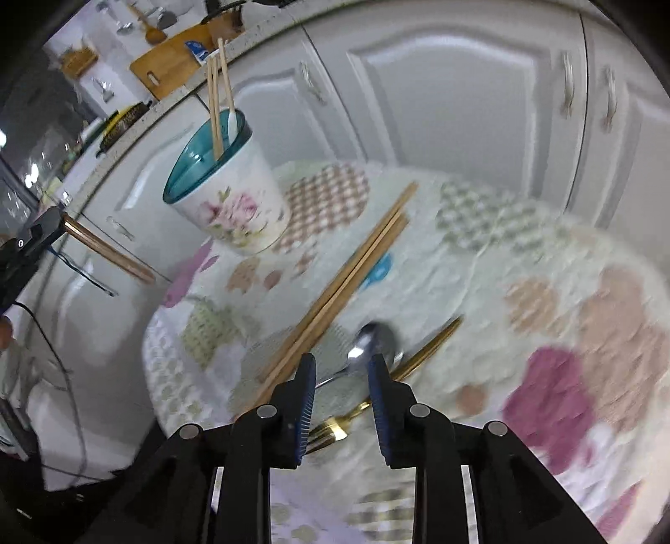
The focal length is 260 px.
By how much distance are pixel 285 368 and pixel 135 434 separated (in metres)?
0.96

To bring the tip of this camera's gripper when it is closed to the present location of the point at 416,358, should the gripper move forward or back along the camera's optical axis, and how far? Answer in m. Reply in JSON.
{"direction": "forward", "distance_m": 0.035}

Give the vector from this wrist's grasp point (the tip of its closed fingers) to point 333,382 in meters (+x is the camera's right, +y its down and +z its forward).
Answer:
(-0.004, 0.025, 0.050)

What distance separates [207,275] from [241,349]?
0.14m

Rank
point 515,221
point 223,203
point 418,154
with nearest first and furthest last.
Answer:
point 515,221
point 223,203
point 418,154

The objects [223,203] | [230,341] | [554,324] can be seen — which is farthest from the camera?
[230,341]

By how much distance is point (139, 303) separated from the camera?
601mm

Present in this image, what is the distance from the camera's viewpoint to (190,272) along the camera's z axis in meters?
0.33

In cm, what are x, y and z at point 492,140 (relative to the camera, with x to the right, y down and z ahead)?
(25.9, -26.3, 31.6)

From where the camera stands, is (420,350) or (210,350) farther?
(210,350)

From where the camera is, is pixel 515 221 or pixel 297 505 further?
pixel 515 221

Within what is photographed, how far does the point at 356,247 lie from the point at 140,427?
101.7 centimetres

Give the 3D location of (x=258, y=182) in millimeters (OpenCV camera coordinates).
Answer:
(-77, -113, 227)

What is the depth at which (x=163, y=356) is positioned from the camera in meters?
0.27

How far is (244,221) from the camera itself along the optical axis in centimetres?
24.0

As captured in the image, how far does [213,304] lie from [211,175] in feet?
0.48

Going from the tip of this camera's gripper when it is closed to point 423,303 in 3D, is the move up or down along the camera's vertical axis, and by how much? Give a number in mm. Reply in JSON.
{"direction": "up", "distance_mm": 32}

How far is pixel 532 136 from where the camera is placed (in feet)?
0.85

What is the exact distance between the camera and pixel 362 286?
208mm

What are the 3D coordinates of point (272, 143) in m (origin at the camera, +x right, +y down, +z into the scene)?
(-0.182, -0.430, 0.614)

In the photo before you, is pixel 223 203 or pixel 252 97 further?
pixel 252 97

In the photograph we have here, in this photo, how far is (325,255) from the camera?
0.786ft

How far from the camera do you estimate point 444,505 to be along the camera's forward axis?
0.04 m

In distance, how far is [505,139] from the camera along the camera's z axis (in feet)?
0.98

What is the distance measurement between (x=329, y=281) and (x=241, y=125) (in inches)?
6.92

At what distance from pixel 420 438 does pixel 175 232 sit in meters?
0.80

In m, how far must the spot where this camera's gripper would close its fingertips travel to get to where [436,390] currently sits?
0.07
